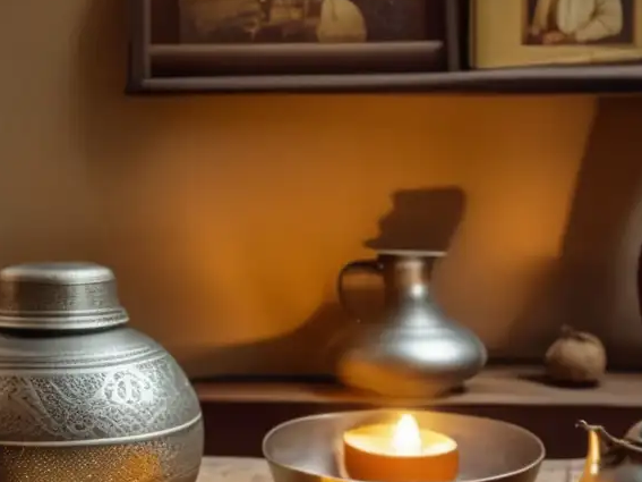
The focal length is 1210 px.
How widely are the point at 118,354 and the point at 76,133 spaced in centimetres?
85

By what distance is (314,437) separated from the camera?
4.20ft

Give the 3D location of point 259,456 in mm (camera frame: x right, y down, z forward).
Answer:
(-82, 290, 1620)

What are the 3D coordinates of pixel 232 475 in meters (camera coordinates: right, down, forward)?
(-0.10, 0.27, 1.38)

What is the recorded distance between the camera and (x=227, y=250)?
1871 millimetres

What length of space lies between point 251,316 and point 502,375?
1.32ft

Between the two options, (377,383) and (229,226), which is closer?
(377,383)

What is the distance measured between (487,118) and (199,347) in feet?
1.85

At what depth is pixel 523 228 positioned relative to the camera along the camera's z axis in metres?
1.85

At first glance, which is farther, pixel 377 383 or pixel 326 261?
pixel 326 261

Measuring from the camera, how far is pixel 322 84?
5.56ft

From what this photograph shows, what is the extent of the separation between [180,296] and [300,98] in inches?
14.1

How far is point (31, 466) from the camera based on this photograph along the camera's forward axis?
101cm

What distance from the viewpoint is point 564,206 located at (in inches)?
72.6

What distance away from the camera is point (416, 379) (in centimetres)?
157

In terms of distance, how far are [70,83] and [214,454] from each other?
0.62m

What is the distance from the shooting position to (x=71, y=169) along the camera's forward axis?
1.86 meters

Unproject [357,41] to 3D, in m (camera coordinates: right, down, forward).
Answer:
(0.05, -0.29, 1.74)

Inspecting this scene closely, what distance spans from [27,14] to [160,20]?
234 millimetres

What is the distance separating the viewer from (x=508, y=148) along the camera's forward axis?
72.5 inches
